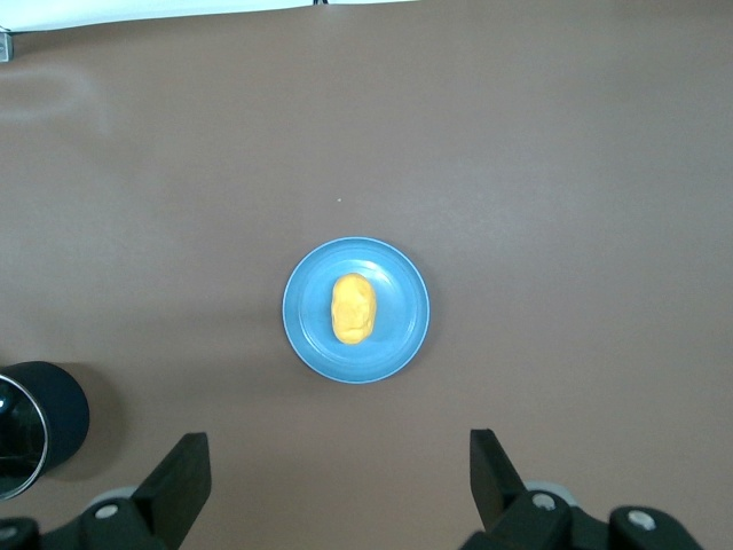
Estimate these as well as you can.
Estimate how far the light-blue plate @ (393, 344) sits to the left or right of the gripper tips. (in inches)
Answer:
right: 1.9 inches
Tool tip moves 9 inches along its heading. Still short of the light-blue plate @ (393, 344) afterwards?
Answer:
yes
